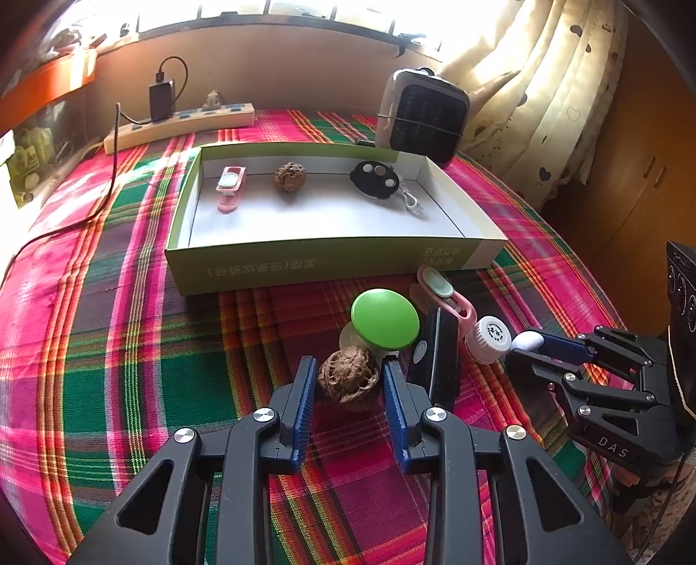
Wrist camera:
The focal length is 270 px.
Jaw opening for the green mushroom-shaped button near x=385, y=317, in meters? 0.034 meters
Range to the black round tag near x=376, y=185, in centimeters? 23.6 centimeters
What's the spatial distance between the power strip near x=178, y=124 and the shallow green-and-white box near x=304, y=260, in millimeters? 354 millimeters
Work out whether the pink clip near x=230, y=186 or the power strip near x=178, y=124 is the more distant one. the power strip
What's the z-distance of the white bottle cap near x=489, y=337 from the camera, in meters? 0.144 meters
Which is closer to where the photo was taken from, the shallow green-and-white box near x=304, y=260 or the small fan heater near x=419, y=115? the shallow green-and-white box
